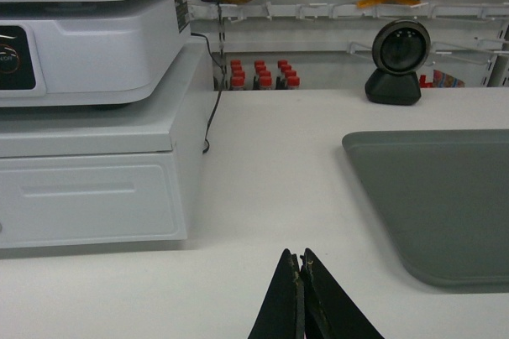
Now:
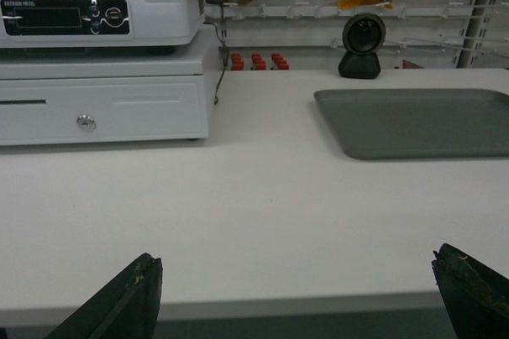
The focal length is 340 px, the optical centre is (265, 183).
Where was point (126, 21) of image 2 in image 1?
[28, 64]
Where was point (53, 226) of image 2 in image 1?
out of view
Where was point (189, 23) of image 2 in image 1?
[148, 64]
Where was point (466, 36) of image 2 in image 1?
[505, 39]
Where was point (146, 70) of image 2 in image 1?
[74, 147]
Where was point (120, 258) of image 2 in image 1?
out of view
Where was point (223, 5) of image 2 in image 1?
[219, 5]
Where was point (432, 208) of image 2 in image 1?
out of view
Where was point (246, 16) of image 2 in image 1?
[248, 16]
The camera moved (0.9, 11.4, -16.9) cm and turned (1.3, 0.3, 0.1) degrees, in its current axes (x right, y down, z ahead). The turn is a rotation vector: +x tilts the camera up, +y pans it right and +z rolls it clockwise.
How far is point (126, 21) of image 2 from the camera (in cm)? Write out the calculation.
In image 1: (28, 64)
Lens distortion: small
Corrected for the turn = (28, 64) rotated by (-1.3, -0.3, -0.1) degrees = (27, 73)
Parallax in x = 27 - 126 = -99 px
Pixels from centre = 27 - 265 = -238 px
Depth = (focal length * move right - pixels from centre * move ahead) / parallax = (340 * 0.9 - (-238) * (-16.9)) / (-99) = (306 - 4022.2) / (-99) = -3716.2 / (-99) = 37.5 cm
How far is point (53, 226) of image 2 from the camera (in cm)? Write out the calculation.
In image 1: out of view, so can't triangulate
Depth: about 31.0 cm
